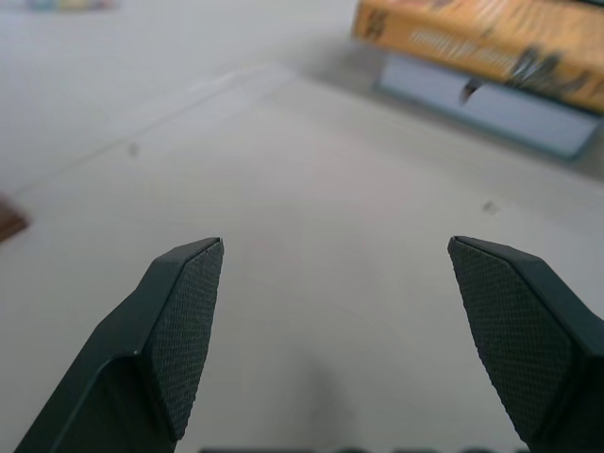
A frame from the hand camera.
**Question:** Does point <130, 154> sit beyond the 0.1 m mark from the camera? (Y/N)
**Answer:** Y

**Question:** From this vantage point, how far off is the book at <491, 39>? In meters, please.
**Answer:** Approx. 0.249 m

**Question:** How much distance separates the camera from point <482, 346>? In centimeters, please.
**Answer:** Approx. 8.4 cm

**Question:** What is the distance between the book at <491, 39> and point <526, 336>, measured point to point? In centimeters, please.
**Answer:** Approx. 24.8 cm

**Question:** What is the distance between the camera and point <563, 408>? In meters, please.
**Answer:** Approx. 0.061 m

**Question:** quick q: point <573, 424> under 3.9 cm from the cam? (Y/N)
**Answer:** N

